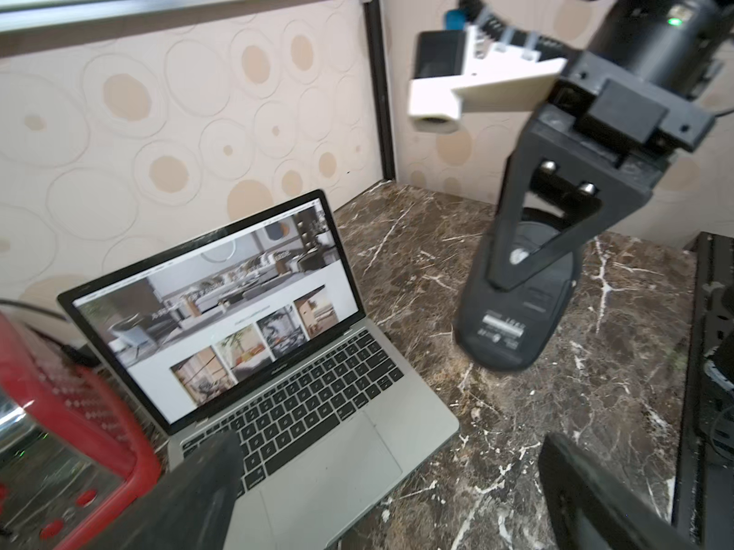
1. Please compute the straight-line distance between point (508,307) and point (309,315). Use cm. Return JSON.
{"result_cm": 32.9}
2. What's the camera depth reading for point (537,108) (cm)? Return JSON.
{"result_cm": 14.4}
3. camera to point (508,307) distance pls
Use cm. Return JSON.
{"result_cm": 17.4}
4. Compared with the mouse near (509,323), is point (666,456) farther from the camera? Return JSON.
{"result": true}
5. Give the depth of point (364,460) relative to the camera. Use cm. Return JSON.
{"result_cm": 34.7}
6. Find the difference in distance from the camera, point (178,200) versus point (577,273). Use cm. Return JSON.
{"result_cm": 41.6}
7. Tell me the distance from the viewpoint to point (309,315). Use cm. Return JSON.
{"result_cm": 45.7}
